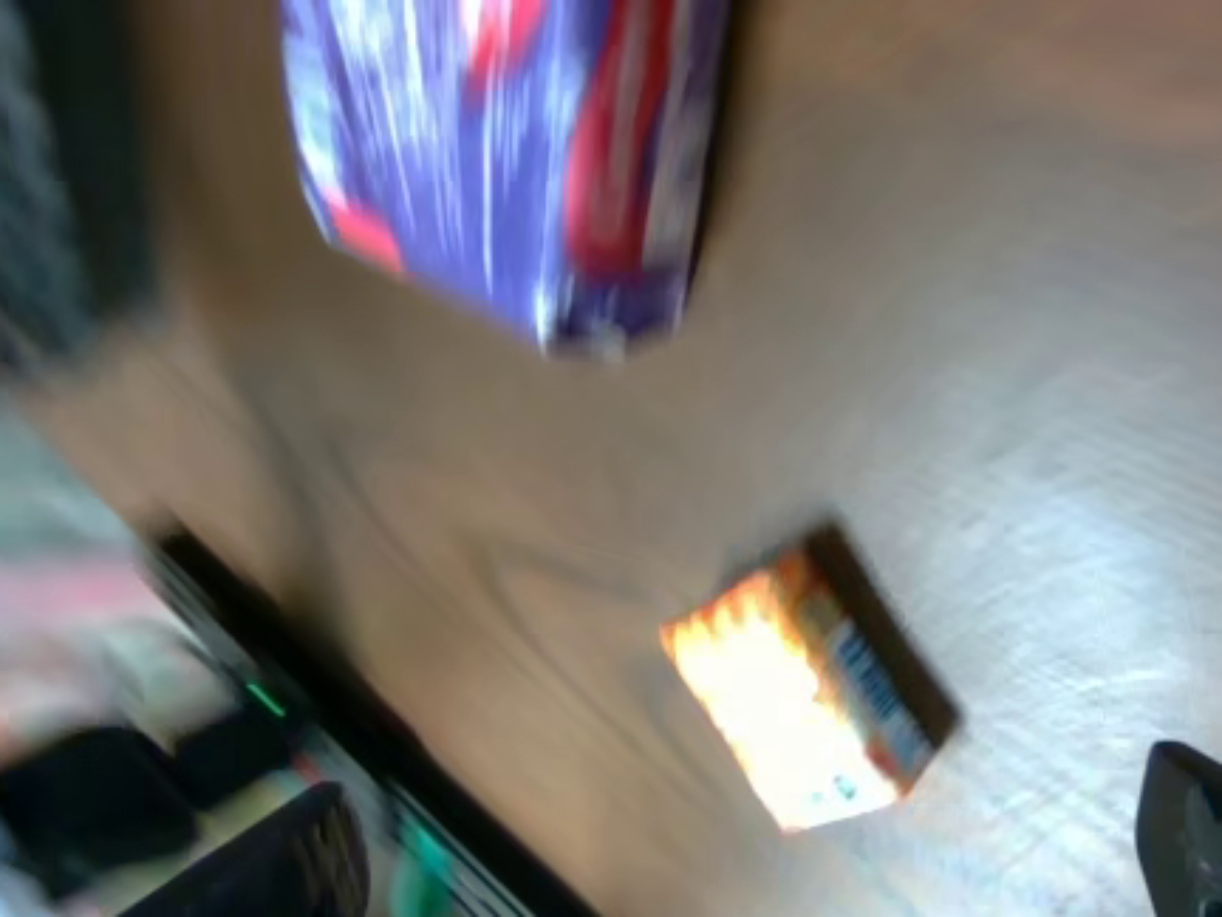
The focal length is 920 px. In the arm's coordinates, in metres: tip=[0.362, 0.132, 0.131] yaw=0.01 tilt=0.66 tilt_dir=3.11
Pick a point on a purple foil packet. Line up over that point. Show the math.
Purple foil packet: pixel (502, 117)
Going straight down, the gripper lands at: (1131, 460)
Offset right in the image: about -0.130 m
Offset up in the image: about 0.068 m
Image right, in the arm's axes = (cos(yaw), sin(yaw)) = (cos(0.01), sin(0.01)) = (1.000, 0.010)
Image up, in the arm's axes = (-sin(yaw), cos(yaw)) = (-0.010, 1.000)
Move = offset right * image right + offset up * image up = -0.130 * (1.000, 0.010) + 0.068 * (-0.010, 1.000) = (-0.131, 0.067) m
New position = tip + move = (0.362, 0.132) + (-0.131, 0.067) = (0.231, 0.199) m
Length of the move = sqrt((-0.131)^2 + 0.067^2) = 0.147 m
Lined up before moving (within 0.02 m)? 0.147 >= 0.02, so no
